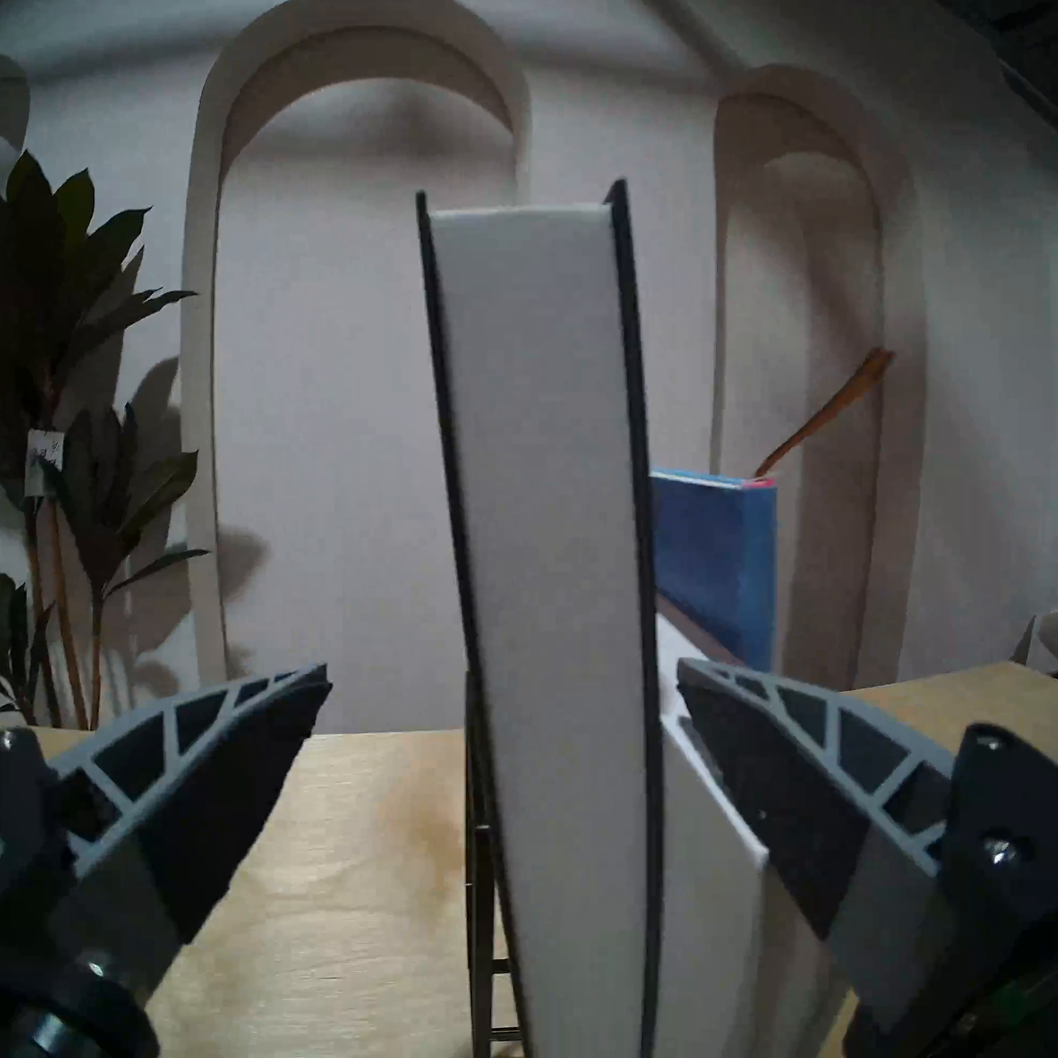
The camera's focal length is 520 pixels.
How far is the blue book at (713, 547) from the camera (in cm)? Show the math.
Real size ≈ 5.0 cm
Edge pixels: (713, 475), (713, 639)
Size in the image = 639 - 475 = 164 px
Depth = focal length × real size / size in the image = 520 × 5.0 / 164 = 15.9 cm
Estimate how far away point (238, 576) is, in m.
1.362
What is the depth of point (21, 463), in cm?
83.4
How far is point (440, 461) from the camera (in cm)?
140.9
